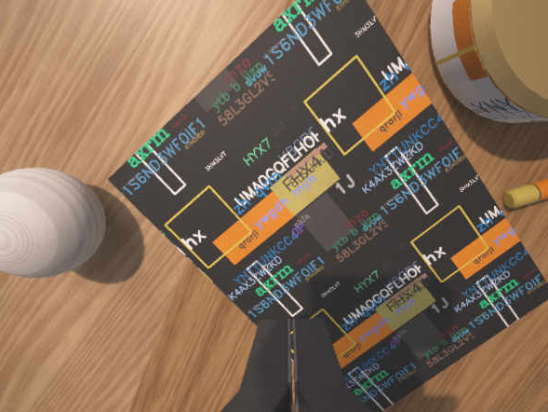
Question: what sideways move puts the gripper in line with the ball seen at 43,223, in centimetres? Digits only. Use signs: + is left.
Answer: +8.5

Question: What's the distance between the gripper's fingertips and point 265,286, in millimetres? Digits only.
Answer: 49

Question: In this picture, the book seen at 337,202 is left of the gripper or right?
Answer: right

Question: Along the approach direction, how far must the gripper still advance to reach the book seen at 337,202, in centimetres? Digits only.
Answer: 4.8

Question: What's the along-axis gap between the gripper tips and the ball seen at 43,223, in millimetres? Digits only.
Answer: 20

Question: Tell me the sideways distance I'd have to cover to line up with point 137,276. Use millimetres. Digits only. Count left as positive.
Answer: +76

